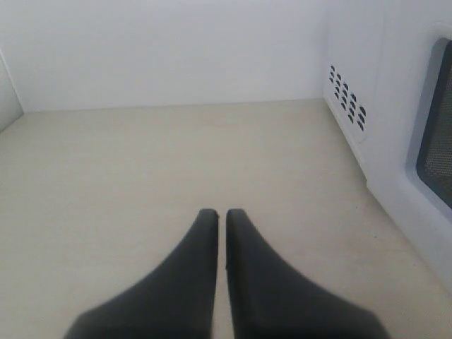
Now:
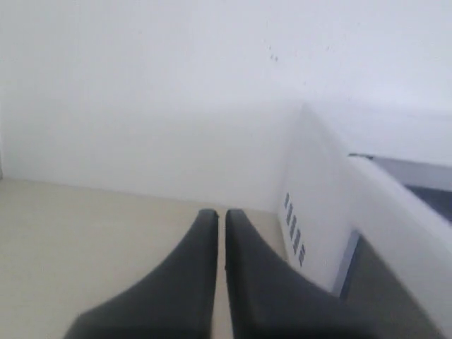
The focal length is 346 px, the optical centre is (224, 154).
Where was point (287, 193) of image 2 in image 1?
[331, 66]
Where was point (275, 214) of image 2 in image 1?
[321, 97]
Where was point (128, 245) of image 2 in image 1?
[163, 152]
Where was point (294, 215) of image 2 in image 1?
[344, 84]
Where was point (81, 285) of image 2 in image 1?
[121, 194]
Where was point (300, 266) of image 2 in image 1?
[361, 133]
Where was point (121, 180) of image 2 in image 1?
[142, 93]
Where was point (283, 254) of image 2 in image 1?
[337, 133]
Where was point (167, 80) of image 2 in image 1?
out of view
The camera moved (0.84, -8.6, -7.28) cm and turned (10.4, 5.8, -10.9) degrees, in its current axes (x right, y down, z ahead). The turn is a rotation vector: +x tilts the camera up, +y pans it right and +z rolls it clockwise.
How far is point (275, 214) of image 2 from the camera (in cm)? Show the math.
Match in image 1: (321, 97)
Lens distortion: small
Without the rotation = (321, 97) rotated by (-10.4, -5.8, 10.9) degrees = (286, 176)
Disparity in y = 176 - 214 = -38 px
Pixels from centre = 176 - 154 = 22 px
Depth = (focal length · move down - pixels from centre · move ahead) / disparity = (346 · (-8.6) - 22 · (-7.28)) / (-38) = (-2975.6 - (-160.16)) / (-38) = -2815.44 / (-38) = 74.1 cm
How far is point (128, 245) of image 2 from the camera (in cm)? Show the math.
Match in image 1: (163, 152)
Lens distortion: small
Without the rotation = (163, 152) rotated by (-10.4, -5.8, 10.9) degrees = (121, 200)
Disparity in y = 200 - 245 = -45 px
Pixels from centre = 200 - 154 = 46 px
Depth = (focal length · move down - pixels from centre · move ahead) / disparity = (346 · (-8.6) - 46 · (-7.28)) / (-45) = (-2975.6 - (-334.88)) / (-45) = -2640.72 / (-45) = 58.7 cm
